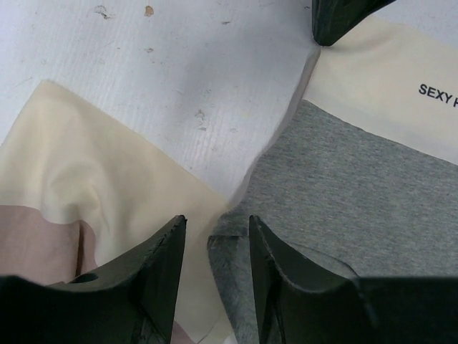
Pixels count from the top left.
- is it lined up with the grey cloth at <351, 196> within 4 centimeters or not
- nope
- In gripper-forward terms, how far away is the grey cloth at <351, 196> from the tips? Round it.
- approx. 1 inch
